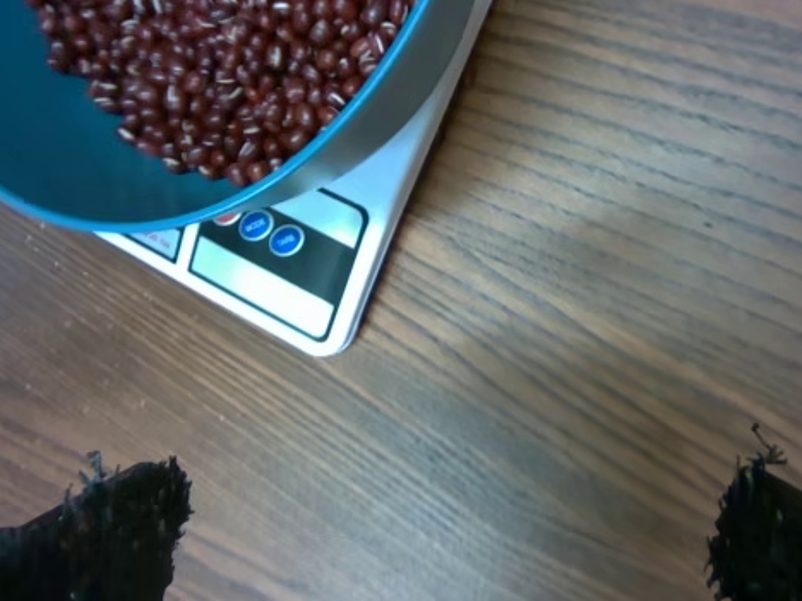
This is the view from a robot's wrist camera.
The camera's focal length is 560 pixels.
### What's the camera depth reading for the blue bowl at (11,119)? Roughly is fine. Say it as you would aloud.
One hundred fifty-four millimetres

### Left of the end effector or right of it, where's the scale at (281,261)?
Left

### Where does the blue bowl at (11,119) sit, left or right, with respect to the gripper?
Left

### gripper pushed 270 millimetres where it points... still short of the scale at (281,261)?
No

